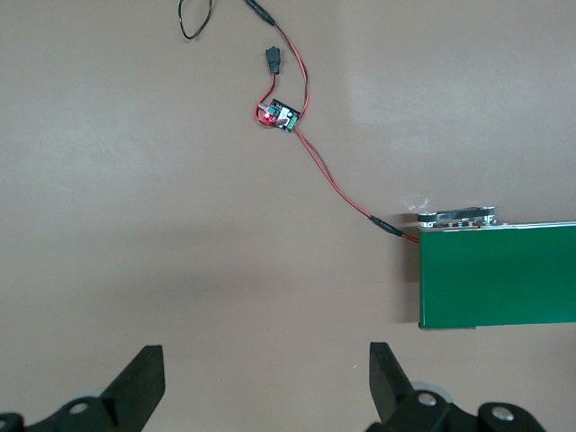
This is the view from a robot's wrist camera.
[INFO] the point at [319, 237] distance to camera: 58.4 cm.
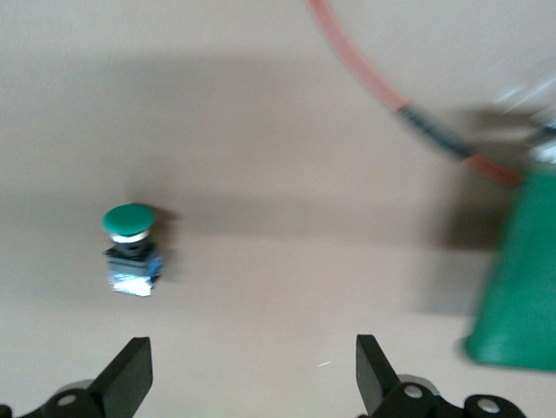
[INFO] the point at [296, 165] distance to camera: 26.4 cm.
